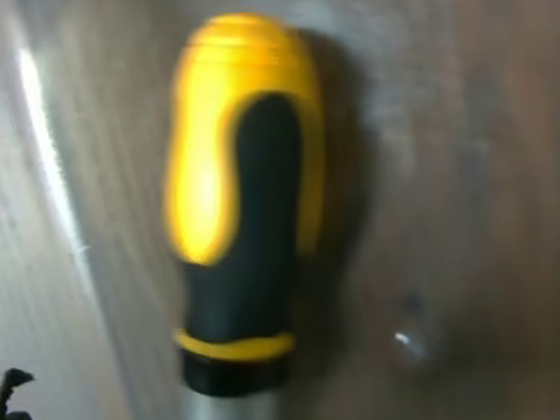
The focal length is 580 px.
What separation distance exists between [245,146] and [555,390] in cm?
9.3

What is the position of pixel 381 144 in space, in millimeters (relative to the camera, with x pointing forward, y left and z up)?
(131, -23, 15)

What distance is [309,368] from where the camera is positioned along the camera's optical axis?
142 millimetres

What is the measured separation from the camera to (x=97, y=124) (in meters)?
0.143

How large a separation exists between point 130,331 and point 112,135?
4.9 cm

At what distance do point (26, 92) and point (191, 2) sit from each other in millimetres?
46

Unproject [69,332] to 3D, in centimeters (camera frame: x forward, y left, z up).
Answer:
(15.2, 5.4, -3.2)

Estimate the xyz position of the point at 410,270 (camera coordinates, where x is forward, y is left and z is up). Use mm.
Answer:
(134, -31, -14)

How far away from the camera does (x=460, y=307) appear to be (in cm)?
13.3

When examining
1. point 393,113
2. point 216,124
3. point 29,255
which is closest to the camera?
point 216,124

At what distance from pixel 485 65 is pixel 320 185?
44 millimetres

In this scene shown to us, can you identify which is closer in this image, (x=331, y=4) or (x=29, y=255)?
(x=331, y=4)

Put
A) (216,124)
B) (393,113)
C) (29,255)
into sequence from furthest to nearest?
(29,255) → (393,113) → (216,124)

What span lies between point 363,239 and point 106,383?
77 mm

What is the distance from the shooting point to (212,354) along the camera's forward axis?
4.69 inches

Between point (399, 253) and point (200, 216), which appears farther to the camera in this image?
point (399, 253)

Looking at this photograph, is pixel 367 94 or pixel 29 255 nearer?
pixel 367 94

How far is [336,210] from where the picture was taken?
0.135 m

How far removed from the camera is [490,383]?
0.135 meters

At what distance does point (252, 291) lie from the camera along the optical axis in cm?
11.5

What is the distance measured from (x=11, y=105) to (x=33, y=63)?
11mm

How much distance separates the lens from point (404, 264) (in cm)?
13.4

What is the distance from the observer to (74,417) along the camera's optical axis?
0.156m
